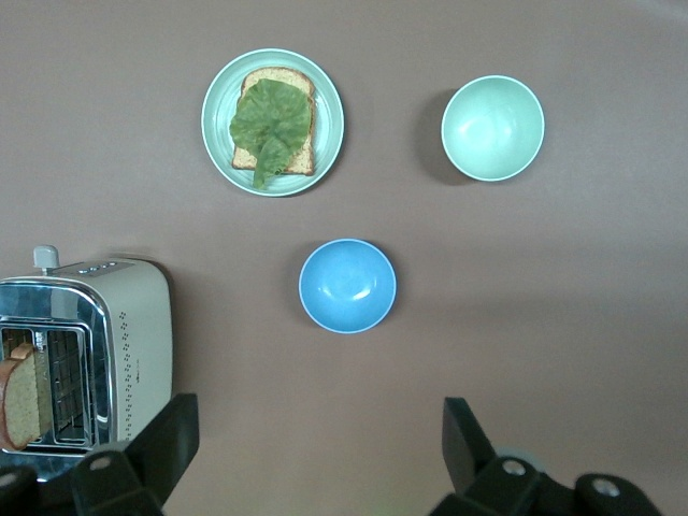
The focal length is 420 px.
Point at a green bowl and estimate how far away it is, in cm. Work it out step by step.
Location: (492, 120)
Endpoints: (492, 75), (492, 181)
Apparent size = 181 - 75 = 106 px
Real size ≈ 13.6 cm
Distance from the camera = focal length × real size / apparent size = 420 × 13.6 / 106 = 53.9 cm
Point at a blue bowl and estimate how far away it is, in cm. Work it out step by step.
Location: (347, 280)
Endpoints: (299, 285), (396, 285)
Apparent size = 396 - 299 = 97 px
Real size ≈ 13.7 cm
Distance from the camera = focal length × real size / apparent size = 420 × 13.7 / 97 = 59.3 cm
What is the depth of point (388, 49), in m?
0.583
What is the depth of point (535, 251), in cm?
62.0
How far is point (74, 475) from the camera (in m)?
0.101
